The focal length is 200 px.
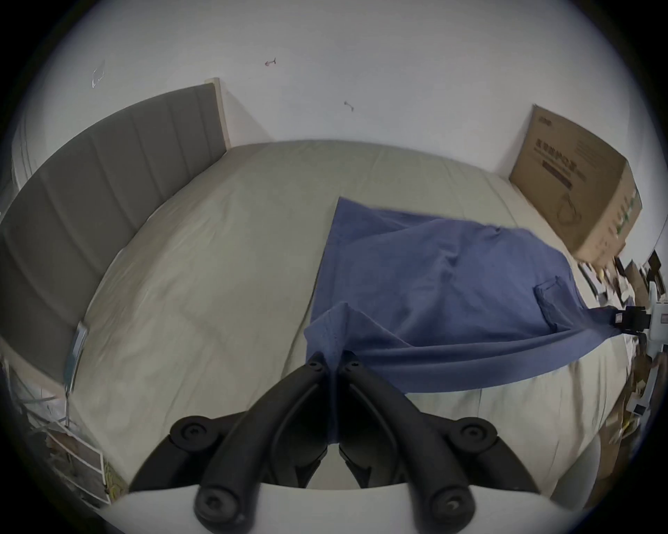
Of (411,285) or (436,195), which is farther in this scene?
(436,195)

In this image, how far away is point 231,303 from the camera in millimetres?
250

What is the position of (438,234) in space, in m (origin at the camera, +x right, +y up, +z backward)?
(0.191, 0.061, -0.327)

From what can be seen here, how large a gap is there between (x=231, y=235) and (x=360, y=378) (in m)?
0.355

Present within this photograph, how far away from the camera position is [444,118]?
63.0 centimetres

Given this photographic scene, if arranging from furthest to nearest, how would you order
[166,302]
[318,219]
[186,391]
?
[318,219]
[166,302]
[186,391]

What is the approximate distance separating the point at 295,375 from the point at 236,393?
0.531 ft

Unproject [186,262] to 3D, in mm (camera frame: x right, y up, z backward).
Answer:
(-269, 10, -296)

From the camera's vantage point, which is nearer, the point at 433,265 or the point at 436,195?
the point at 433,265

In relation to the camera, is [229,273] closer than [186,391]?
No

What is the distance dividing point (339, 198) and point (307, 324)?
0.291 m

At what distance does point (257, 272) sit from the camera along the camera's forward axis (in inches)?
11.32

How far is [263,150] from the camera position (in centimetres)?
69.7

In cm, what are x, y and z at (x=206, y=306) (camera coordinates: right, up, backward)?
(-18.4, -5.6, -24.4)

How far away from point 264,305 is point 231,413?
145 mm

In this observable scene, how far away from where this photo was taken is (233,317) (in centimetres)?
23.7

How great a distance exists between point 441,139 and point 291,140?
705 millimetres

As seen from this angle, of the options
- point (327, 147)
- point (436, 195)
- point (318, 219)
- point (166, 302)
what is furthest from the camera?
point (327, 147)

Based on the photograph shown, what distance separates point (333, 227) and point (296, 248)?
0.253 ft

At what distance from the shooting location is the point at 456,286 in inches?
10.25

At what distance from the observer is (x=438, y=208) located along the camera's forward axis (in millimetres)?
428

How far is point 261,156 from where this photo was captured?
0.637 metres

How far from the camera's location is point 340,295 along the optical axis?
25.6 cm
